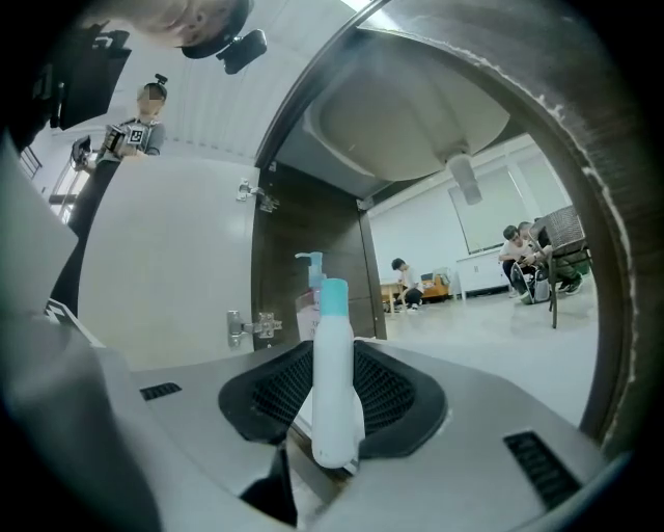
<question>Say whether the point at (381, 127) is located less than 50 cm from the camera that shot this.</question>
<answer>Yes</answer>
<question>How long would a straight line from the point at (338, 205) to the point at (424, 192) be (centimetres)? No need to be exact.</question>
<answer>About 413 cm.</answer>
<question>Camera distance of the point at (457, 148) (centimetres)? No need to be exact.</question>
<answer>Its depth is about 20 cm.</answer>
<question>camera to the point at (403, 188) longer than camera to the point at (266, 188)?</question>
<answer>Yes</answer>
